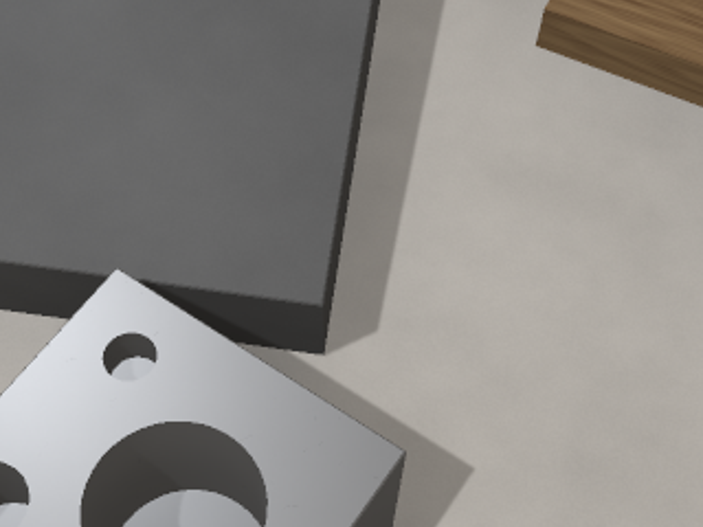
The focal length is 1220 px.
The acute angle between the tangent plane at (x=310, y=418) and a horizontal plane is 0 deg.
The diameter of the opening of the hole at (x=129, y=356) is 1.3 centimeters.
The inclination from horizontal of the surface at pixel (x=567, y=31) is 89 deg.
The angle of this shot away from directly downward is 32 deg.
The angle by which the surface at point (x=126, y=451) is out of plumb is 1 deg.
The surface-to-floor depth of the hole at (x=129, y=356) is 1.3 centimeters.
